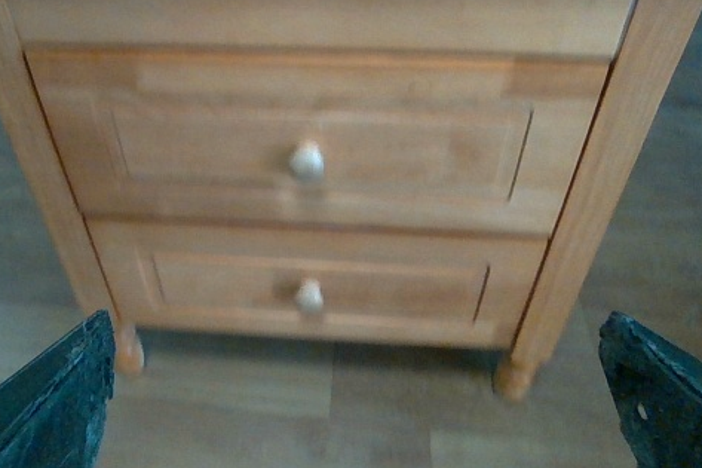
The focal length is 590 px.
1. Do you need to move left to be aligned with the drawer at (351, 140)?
No
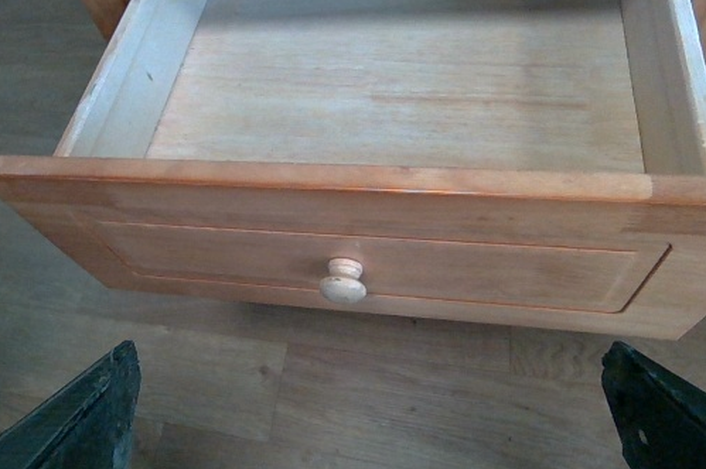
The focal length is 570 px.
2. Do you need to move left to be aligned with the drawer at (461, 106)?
No
